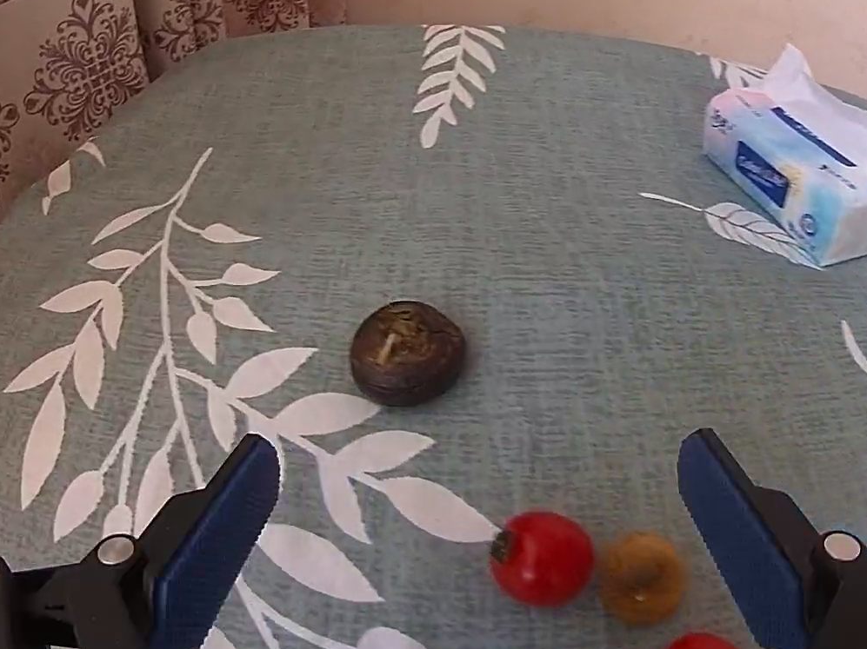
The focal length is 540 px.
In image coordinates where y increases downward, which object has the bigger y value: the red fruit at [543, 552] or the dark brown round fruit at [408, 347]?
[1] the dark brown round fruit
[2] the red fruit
[2]
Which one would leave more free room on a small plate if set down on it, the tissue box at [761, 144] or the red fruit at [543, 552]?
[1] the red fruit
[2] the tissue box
[1]
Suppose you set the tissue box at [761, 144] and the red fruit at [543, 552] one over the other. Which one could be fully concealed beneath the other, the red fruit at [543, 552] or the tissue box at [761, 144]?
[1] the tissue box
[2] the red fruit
[2]
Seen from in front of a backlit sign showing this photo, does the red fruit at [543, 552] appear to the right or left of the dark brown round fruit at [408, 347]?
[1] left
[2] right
[2]
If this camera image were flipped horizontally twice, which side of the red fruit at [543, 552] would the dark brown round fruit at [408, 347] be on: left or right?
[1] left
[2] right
[1]
